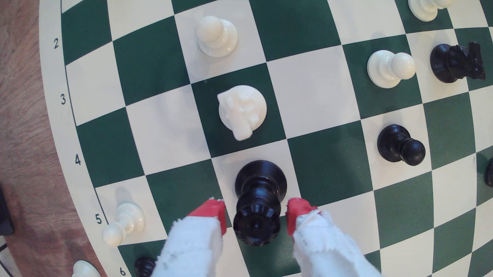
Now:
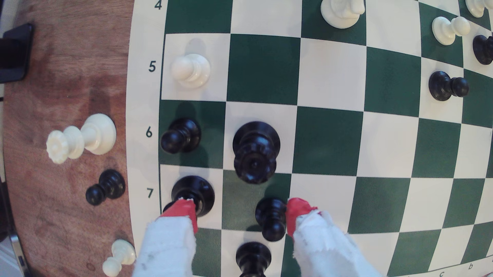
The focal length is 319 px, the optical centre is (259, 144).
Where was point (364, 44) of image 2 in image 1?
[284, 136]
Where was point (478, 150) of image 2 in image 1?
[461, 184]
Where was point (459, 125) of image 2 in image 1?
[430, 171]
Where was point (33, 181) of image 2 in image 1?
out of view
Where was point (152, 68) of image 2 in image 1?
[100, 220]
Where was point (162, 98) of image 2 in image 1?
[118, 243]
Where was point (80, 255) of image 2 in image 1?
out of view
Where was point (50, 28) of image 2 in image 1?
[12, 188]
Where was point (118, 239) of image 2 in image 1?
out of view
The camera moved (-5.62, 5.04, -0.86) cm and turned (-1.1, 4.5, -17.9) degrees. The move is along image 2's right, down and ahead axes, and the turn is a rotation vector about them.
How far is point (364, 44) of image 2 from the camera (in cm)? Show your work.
In image 1: (284, 136)
Lens distortion: too large to triangulate
Depth ≈ 15.6 cm
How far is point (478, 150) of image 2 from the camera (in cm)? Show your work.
In image 1: (461, 184)
Lens distortion: too large to triangulate
Depth ≈ 16.7 cm
